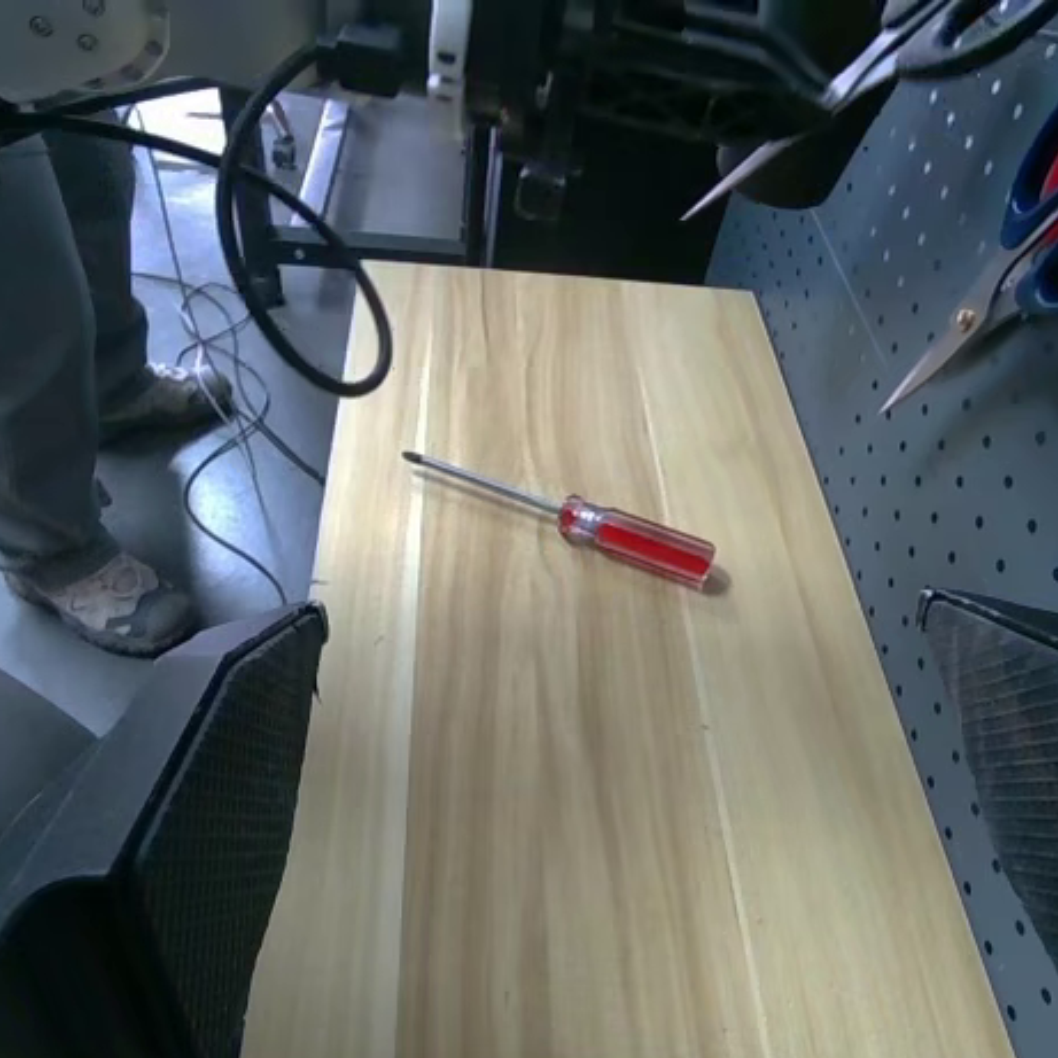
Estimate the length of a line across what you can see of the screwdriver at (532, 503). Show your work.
Real size: about 18.3 cm
Edge pixels: (401, 456), (710, 568)
Apparent size = sqrt((710 - 401)^2 + (568 - 456)^2) = 329 px
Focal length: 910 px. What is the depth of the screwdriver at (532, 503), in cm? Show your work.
Depth = focal length * real size / apparent size = 910 * 18.3 / 329 = 50.6 cm
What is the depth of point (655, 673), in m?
0.439
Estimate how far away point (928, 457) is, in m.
0.434
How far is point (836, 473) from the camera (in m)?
0.531
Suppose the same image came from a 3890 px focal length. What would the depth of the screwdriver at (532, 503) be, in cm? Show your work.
Depth = focal length * real size / apparent size = 3890 * 18.3 / 329 = 216.4 cm
